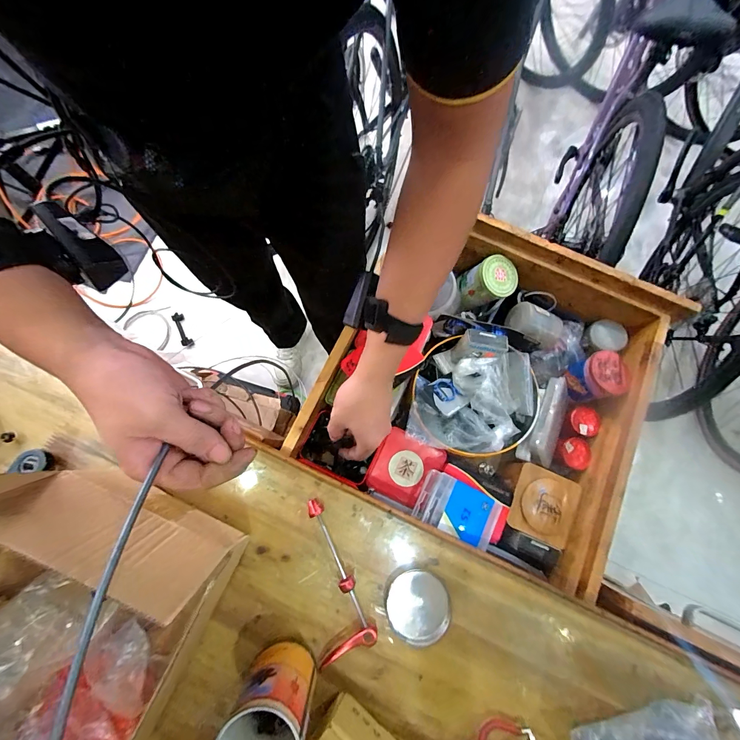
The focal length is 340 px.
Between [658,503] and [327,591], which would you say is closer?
[327,591]

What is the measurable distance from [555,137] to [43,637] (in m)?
2.25

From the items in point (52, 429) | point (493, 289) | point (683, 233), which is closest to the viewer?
point (52, 429)

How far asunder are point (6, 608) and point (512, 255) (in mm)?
715

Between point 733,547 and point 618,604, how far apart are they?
1.21 m

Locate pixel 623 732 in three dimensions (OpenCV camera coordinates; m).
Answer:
(0.216, 0.308, 0.291)

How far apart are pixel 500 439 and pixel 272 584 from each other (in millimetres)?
342

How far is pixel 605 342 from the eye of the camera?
0.56m

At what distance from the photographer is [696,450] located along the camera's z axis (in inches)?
45.02

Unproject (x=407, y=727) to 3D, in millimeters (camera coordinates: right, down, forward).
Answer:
(39, 367, 351)

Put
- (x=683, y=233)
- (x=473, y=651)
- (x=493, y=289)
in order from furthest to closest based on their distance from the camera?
(x=683, y=233) → (x=493, y=289) → (x=473, y=651)

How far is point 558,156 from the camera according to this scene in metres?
1.65

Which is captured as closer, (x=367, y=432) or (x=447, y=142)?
(x=447, y=142)

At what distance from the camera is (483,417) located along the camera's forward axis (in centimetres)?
49.8

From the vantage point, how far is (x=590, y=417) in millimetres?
537

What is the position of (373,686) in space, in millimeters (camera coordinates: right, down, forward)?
(3, 332, 358)

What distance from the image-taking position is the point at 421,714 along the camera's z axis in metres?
0.35

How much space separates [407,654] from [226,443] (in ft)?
1.02

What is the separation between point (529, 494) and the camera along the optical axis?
49.8 cm

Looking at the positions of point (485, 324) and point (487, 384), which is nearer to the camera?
point (487, 384)

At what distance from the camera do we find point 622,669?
36.9 cm

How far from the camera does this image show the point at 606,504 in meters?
0.46

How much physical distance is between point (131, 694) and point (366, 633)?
199 millimetres
